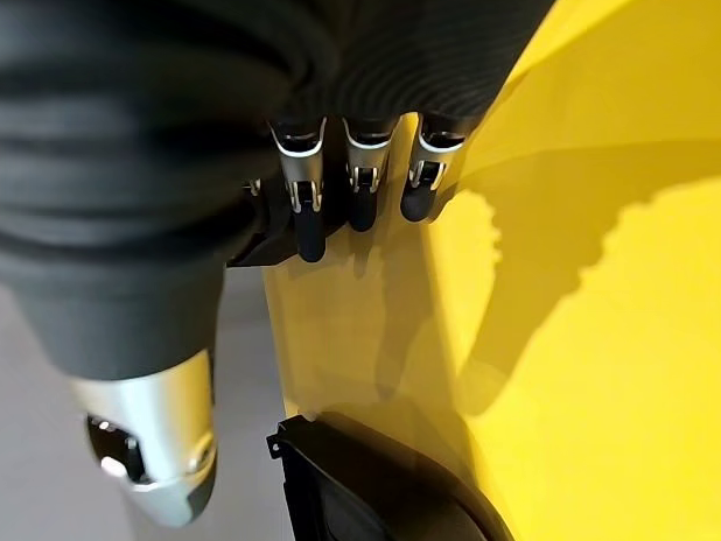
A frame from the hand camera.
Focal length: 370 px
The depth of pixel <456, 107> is 9 cm.
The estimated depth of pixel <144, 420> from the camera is 7 cm.
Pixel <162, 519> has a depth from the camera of 8 cm.
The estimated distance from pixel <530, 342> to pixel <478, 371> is 3 cm.
